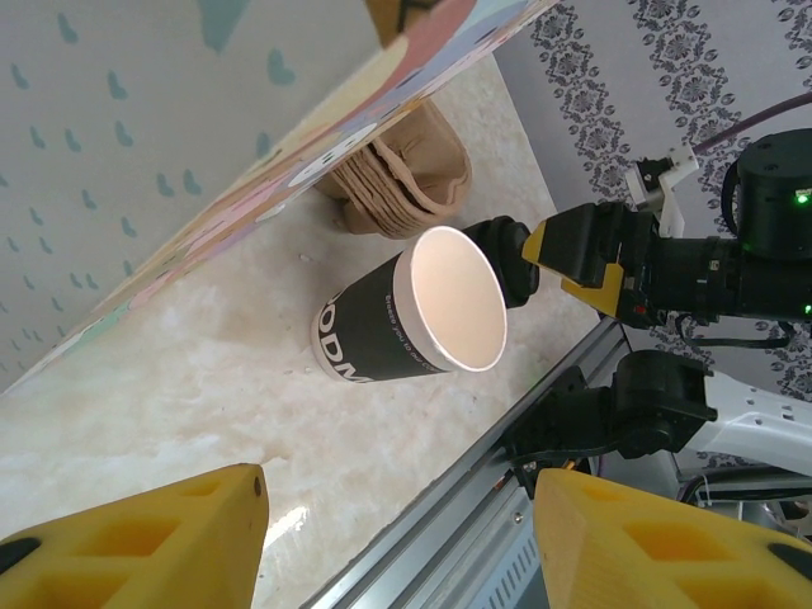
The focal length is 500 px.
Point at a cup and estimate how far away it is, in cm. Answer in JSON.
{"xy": [399, 316], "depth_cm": 27.2}
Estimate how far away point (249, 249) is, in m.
0.33
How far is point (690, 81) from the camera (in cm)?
64.9
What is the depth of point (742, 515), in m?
0.71
